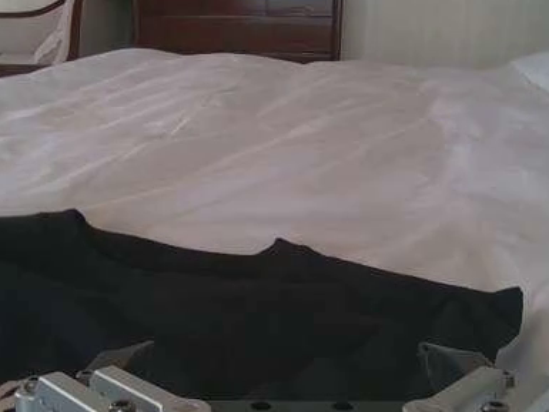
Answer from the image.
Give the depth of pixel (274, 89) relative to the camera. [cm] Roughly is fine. 106 centimetres.
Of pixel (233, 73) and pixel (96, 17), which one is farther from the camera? Pixel (96, 17), by depth.
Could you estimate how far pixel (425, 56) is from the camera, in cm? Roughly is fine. Depth: 331 centimetres.
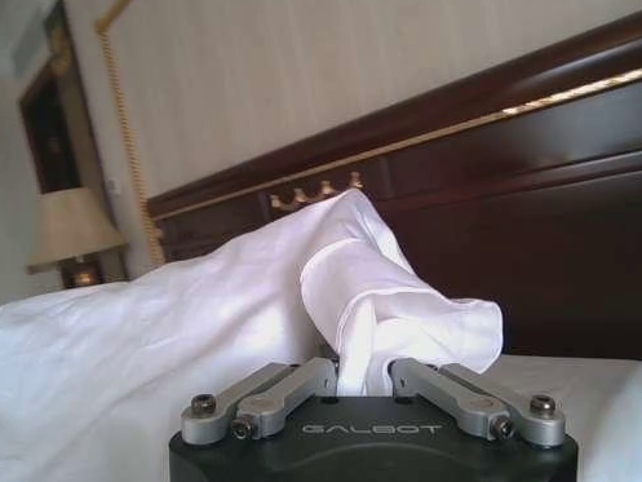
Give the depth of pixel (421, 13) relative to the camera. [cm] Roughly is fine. 120 centimetres.
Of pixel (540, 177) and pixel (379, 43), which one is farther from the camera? Pixel (379, 43), by depth.
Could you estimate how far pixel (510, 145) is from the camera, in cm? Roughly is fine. Depth: 99 centimetres.
